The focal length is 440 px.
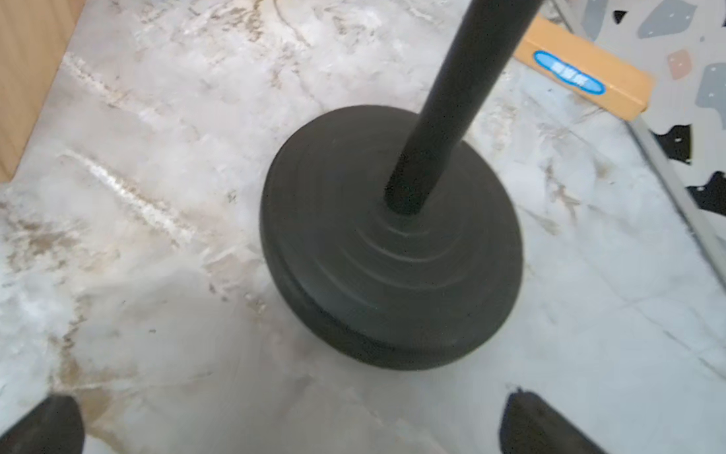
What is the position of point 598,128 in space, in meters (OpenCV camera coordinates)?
(0.131, -0.055, 0.272)

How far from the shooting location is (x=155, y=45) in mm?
214

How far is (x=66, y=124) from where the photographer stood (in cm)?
18.0

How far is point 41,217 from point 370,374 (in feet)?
0.460

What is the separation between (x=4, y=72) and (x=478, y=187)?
198 mm

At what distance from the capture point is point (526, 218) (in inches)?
8.97

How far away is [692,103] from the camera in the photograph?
328mm

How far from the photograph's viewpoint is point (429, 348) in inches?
6.75

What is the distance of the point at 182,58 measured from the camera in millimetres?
216

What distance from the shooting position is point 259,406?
6.21 inches

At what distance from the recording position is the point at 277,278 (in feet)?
0.563

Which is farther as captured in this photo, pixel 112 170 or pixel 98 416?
pixel 112 170

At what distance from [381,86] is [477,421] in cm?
15.5

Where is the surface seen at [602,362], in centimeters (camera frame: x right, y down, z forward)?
(9.3, 4.8, 20.4)

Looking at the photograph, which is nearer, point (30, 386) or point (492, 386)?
point (30, 386)

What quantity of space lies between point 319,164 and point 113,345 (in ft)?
0.327

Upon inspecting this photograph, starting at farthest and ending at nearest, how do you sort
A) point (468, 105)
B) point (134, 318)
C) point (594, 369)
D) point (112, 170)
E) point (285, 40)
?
1. point (285, 40)
2. point (594, 369)
3. point (112, 170)
4. point (134, 318)
5. point (468, 105)

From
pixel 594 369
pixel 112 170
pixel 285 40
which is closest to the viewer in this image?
pixel 112 170

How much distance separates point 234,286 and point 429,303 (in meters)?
0.074

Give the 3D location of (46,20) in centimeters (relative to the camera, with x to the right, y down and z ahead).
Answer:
(-14.6, -8.8, 17.5)

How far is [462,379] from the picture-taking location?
7.21 inches

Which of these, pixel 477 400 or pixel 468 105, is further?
pixel 477 400

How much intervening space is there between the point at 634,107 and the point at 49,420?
0.990ft
